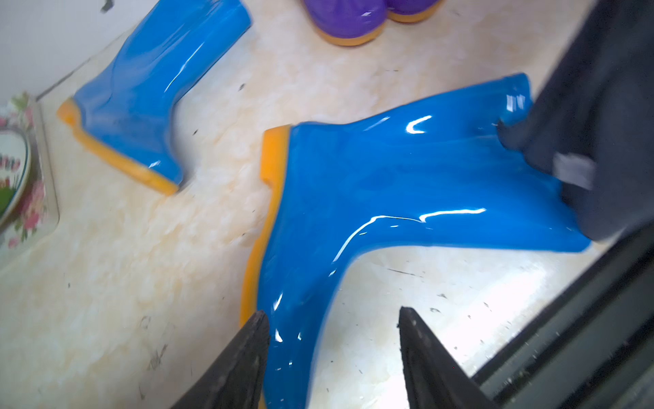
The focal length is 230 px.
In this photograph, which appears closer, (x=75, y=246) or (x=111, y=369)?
(x=111, y=369)

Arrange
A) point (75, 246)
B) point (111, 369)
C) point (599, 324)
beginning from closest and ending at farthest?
point (599, 324)
point (111, 369)
point (75, 246)

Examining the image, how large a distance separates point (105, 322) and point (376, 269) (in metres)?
0.319

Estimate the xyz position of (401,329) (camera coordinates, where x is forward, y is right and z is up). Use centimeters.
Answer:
(9.8, 3.1, -5.3)

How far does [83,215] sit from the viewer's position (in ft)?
1.052

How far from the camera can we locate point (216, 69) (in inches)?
13.94

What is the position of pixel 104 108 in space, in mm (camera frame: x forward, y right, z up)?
(285, -281, 103)

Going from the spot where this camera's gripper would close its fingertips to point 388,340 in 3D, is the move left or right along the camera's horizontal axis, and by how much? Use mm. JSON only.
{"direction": "right", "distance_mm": 54}

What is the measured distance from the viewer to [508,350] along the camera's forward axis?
19.0 cm

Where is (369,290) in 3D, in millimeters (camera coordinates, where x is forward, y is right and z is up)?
(222, 40, -85)

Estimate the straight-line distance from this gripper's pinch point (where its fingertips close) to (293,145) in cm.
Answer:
15.7

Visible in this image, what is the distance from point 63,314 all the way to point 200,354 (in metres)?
0.199

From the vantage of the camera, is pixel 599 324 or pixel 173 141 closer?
pixel 599 324

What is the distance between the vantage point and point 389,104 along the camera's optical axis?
0.905 feet

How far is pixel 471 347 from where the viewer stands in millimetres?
195

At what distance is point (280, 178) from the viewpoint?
0.667 feet

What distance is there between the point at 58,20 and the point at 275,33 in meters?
0.425

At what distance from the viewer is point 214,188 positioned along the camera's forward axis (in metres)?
0.291

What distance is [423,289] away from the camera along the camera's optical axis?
0.214 m

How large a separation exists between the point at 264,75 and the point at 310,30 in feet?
0.308

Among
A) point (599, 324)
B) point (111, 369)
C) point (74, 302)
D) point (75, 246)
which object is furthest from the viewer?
point (75, 246)

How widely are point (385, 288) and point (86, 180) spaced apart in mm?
446

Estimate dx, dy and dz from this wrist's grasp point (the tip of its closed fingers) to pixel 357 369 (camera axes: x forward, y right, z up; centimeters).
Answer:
(11.0, 2.5, -9.6)

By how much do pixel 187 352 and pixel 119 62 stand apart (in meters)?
0.390

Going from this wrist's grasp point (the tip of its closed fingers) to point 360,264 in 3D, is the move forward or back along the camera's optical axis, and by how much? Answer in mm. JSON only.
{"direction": "forward", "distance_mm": 135}

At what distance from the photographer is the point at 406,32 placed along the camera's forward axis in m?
0.303

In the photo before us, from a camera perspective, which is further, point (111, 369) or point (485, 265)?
point (111, 369)
